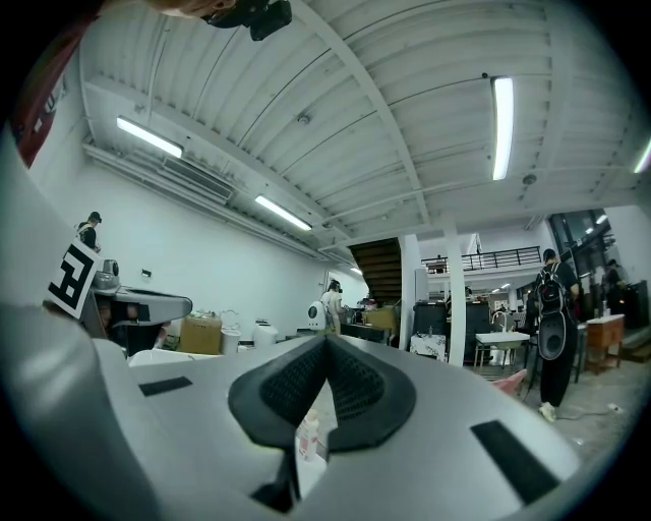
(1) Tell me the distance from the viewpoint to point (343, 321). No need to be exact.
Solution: Around 2.5 m.
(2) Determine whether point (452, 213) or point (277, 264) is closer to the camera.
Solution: Point (452, 213) is the nearer one.
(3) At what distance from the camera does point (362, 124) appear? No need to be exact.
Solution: Around 1.3 m.
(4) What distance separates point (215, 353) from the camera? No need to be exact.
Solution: 1.9 m.
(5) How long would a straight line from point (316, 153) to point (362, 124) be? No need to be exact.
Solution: Roughly 0.7 m.
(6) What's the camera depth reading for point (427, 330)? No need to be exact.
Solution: About 2.2 m from the camera.
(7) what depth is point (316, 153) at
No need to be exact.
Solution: 1.7 m from the camera.
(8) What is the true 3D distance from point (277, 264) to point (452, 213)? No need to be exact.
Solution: Looks like 4.1 m.
